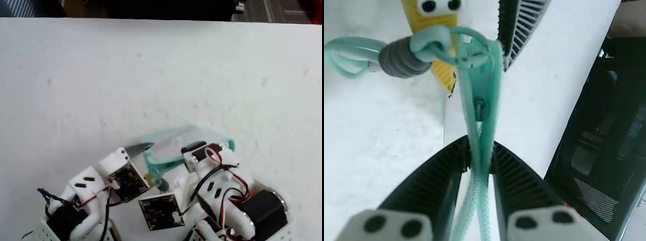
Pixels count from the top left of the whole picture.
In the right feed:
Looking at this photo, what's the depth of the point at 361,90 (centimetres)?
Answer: ~22.9 cm
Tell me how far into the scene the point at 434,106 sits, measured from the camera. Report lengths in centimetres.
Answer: ~28.8 cm
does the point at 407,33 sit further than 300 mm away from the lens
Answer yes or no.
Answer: no
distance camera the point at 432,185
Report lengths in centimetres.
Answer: ~10.0 cm
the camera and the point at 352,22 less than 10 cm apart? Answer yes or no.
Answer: no
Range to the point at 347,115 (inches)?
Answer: ~9.0 in
